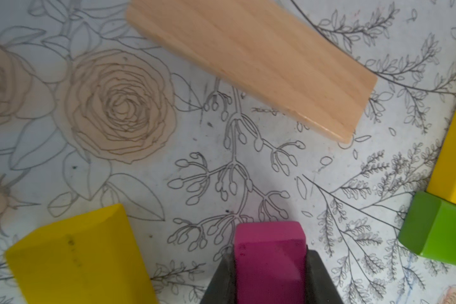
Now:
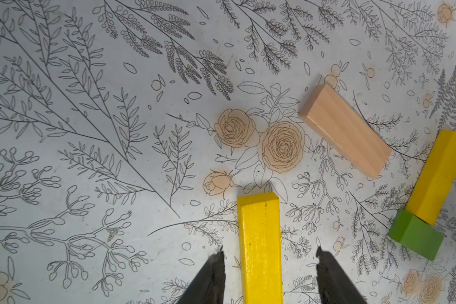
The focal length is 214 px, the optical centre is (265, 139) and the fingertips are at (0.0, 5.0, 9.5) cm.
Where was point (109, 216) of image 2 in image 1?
out of view
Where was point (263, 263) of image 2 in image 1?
out of view
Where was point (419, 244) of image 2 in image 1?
out of view
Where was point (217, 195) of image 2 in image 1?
out of view
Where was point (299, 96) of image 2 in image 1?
out of view
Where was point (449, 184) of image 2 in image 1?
out of view
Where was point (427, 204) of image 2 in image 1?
out of view
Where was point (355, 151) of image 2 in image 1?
[283, 90]
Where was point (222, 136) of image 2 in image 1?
out of view
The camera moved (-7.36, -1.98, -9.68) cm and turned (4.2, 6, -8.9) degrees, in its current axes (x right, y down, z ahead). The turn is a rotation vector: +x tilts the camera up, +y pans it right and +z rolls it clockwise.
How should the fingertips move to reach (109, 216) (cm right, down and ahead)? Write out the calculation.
In image 1: out of view, so can't triangulate
Depth ≈ 13.7 cm
Right of the camera ≈ -10.0 cm
Down from the camera ≈ 4.6 cm
From the fingertips = (right, down, depth) - fingertips = (-10.0, 4.6, 13.7) - (0.0, 5.0, 9.5) = (-10.0, -0.4, 4.2) cm
If I closed now, would that point be between the fingertips? no
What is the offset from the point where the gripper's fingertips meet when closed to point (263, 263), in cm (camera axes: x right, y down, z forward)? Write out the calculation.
In image 1: out of view, so can't triangulate
Depth ≈ 16.2 cm
Right of the camera ≈ -0.2 cm
Down from the camera ≈ 8.8 cm
From the fingertips = (right, down, depth) - fingertips = (-0.2, 8.8, 16.2) - (0.0, 5.0, 9.5) = (-0.2, 3.8, 6.7) cm
If I closed now, would that point be between the fingertips? no
